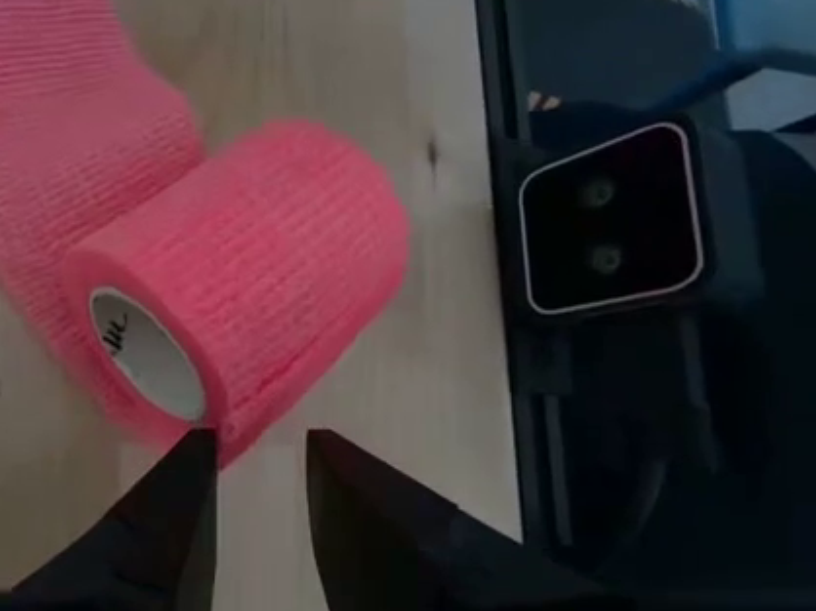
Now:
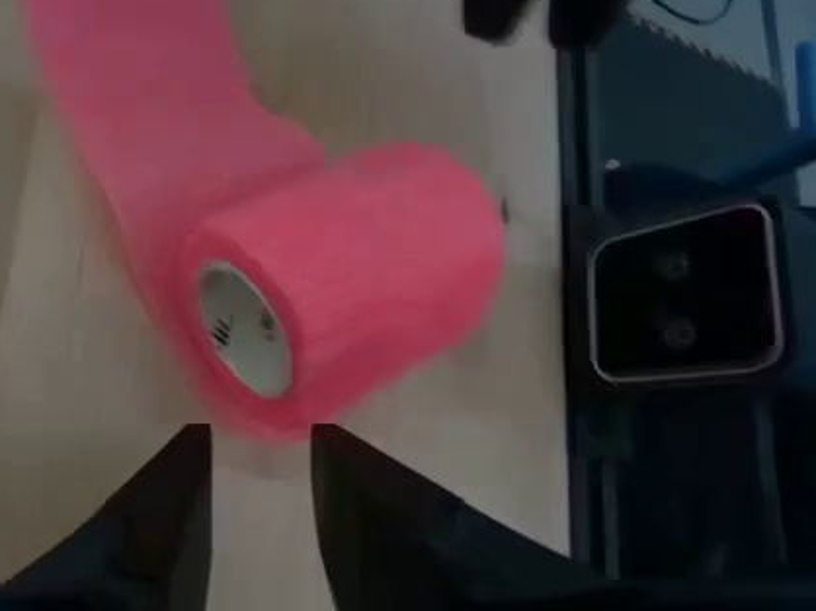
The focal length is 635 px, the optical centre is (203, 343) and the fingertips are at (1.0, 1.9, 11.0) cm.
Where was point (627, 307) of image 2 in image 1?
[557, 238]
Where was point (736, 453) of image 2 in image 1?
[667, 373]
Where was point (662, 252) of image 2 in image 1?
[587, 180]
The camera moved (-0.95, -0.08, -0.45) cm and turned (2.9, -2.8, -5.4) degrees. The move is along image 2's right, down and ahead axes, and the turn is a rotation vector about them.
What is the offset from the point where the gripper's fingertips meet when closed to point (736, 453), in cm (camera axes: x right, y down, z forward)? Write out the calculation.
Same point in image 1: (667, 373)
Lens distortion: small
Without the rotation = (667, 373) rotated by (-2.9, 2.8, 5.4) degrees = (712, 454)
Parallax in x = 712 − 736 = -24 px
Pixels from centre = 712 − 203 = 509 px
Depth = (focal length × move right − pixels from centre × move ahead) / parallax = (635 × (-0.95) − 509 × (-0.45)) / (-24) = (-603.25 − (-229.05)) / (-24) = -374.2 / (-24) = 15.6 cm
Right of the camera ≈ 13.3 cm
Down from the camera ≈ 2.8 cm
Offset = (right, down, depth) − fingertips = (13.3, 2.8, 15.6) − (1.0, 1.9, 11.0) = (12.3, 0.9, 4.6) cm
Between the fingers? no
